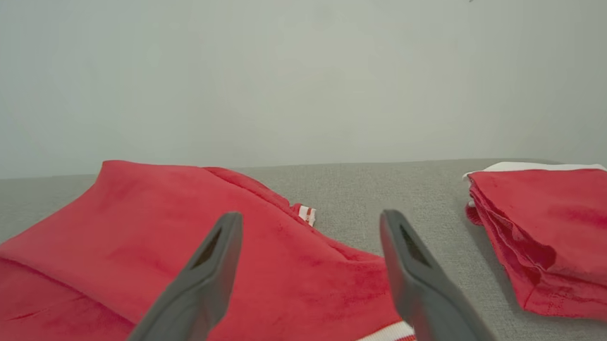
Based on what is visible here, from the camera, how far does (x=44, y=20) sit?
61.2cm

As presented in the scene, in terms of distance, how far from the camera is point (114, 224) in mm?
257

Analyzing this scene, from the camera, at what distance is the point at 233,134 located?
2.163 feet

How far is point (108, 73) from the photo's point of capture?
2.088 feet

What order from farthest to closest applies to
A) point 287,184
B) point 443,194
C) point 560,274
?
point 287,184, point 443,194, point 560,274

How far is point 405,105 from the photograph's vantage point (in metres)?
0.611

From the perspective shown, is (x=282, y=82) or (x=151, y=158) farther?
(x=151, y=158)

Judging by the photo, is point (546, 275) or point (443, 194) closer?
point (546, 275)

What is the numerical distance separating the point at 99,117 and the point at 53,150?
0.134m

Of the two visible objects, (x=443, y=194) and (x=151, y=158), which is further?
(x=151, y=158)

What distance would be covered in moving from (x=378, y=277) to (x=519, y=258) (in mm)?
113

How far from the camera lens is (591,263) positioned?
7.42 inches

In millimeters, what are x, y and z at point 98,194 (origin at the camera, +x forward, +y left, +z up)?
(304, 177, -21)

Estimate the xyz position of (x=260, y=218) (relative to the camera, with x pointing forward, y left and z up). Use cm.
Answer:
(24.2, 3.0, -3.3)

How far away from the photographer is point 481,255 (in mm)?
265

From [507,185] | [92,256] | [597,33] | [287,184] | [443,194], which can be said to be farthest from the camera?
[597,33]

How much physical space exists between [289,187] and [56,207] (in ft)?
0.864

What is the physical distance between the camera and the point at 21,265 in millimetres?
230

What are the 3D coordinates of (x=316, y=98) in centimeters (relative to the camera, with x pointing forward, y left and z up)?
(62.0, -2.5, 12.6)

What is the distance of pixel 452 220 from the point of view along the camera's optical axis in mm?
313

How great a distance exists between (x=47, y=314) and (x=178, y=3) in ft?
1.707

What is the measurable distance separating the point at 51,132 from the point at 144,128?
0.189 meters

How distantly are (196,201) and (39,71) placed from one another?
582mm
